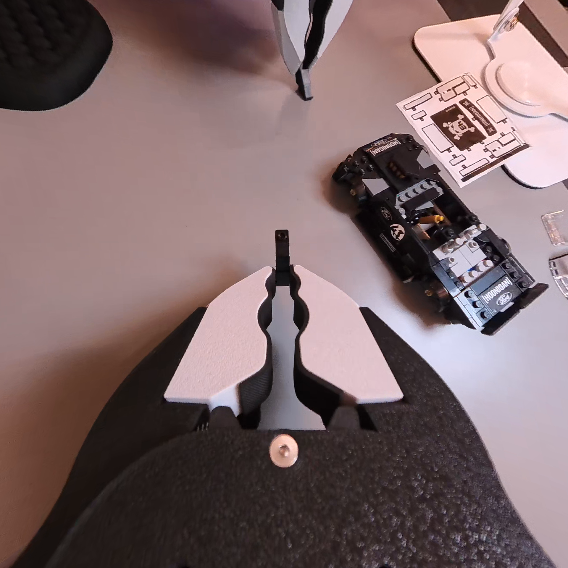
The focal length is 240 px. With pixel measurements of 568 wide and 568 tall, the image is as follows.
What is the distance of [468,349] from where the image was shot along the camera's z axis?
0.178m

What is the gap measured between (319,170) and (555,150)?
9.94 inches

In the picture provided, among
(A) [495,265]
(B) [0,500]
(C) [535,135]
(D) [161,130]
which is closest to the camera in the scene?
(B) [0,500]

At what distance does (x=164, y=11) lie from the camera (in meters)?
0.237

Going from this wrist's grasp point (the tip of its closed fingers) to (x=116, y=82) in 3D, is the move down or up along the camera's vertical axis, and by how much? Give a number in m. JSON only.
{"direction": "up", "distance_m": 0.167}

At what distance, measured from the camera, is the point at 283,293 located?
0.568 feet

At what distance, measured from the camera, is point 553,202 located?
0.229 metres

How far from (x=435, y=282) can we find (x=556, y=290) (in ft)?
0.438

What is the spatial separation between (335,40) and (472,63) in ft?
0.515

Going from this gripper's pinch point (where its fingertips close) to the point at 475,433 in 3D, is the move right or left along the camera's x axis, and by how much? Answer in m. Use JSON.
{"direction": "right", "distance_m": 0.045}

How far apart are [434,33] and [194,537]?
44.6 centimetres

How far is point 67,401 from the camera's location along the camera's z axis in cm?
13.9

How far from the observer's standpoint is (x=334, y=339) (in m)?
0.081

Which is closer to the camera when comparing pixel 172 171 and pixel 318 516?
pixel 318 516

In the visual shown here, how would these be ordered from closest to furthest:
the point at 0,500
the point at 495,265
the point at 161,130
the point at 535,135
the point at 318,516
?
the point at 318,516 → the point at 0,500 → the point at 495,265 → the point at 161,130 → the point at 535,135

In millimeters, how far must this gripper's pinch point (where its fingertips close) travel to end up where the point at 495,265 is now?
155

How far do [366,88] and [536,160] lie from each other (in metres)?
0.184

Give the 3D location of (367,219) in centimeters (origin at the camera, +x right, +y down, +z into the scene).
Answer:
(6.7, -5.1, 19.0)

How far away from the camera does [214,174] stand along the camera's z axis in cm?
19.3

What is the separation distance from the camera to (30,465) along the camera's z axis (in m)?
0.129

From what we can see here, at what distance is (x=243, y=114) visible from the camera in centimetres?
21.4

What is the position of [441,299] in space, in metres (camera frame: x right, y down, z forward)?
(0.106, 0.010, 0.161)

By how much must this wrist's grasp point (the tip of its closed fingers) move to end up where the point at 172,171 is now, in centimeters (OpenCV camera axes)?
(-8.8, -8.1, 4.5)

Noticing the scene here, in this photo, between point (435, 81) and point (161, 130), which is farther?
point (435, 81)

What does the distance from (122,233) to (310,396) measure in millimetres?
174

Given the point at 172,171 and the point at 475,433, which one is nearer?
the point at 475,433

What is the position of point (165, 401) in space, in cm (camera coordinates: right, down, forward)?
(-3.1, 3.1, 6.3)
